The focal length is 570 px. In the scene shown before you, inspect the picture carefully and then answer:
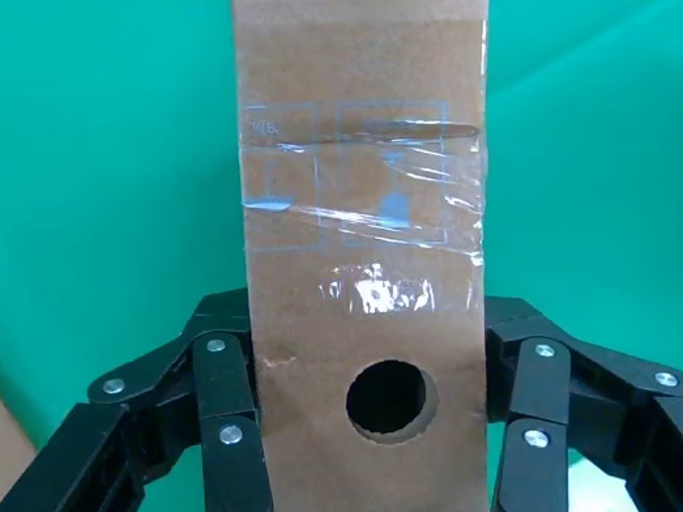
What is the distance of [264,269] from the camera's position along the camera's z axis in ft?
0.408

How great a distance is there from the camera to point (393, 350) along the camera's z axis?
0.421 ft

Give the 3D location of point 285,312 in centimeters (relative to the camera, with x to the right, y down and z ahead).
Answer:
(-1.3, 1.3, 12.6)

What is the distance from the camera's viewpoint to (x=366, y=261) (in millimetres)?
125

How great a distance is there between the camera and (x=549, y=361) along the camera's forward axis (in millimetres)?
121

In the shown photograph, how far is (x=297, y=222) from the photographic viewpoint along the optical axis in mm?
123

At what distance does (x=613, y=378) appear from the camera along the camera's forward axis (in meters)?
0.118

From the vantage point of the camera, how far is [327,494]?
130 millimetres

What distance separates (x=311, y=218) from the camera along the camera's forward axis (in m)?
0.123

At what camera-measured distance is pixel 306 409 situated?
0.128 m

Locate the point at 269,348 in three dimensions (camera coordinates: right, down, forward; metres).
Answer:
(-0.016, 0.021, 0.126)
